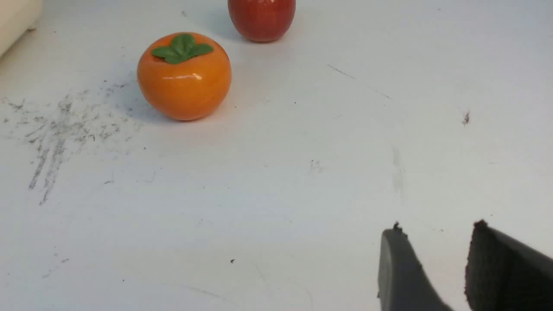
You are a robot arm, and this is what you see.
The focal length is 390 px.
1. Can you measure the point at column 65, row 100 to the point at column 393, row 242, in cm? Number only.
40.0
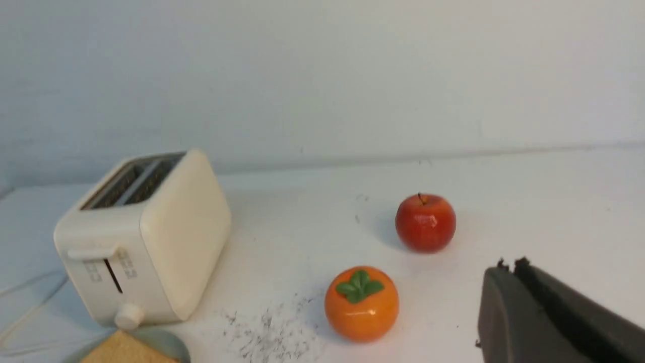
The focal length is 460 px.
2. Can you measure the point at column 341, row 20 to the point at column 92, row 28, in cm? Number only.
48.6
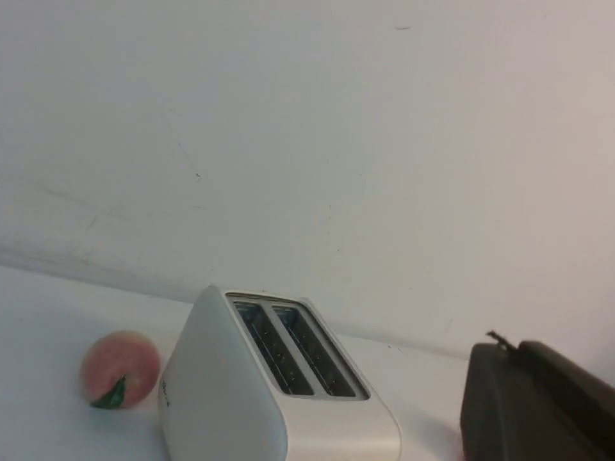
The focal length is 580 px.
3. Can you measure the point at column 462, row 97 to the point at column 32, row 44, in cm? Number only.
54.8
